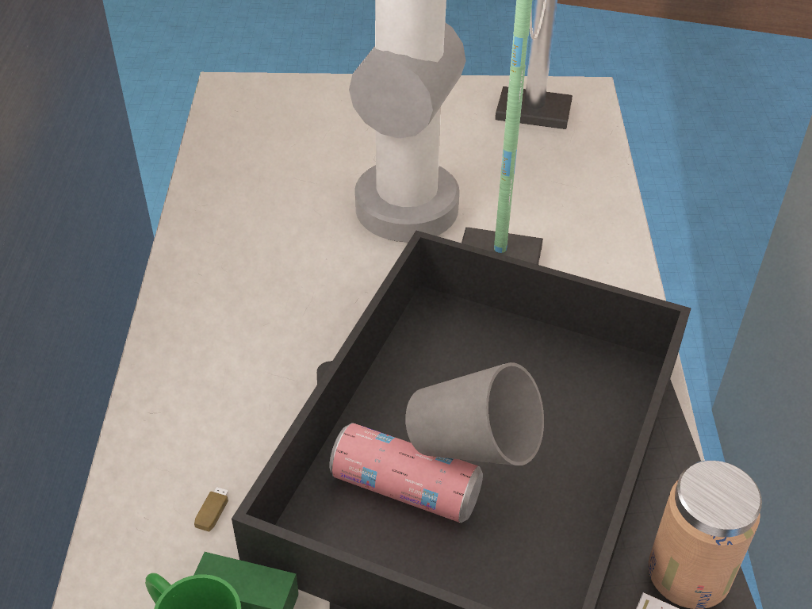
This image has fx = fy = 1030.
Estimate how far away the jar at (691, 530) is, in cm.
78.1
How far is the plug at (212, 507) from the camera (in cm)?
96.1
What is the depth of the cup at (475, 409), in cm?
90.1
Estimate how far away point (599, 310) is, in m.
1.079
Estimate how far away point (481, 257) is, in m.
1.096
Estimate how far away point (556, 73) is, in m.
2.870
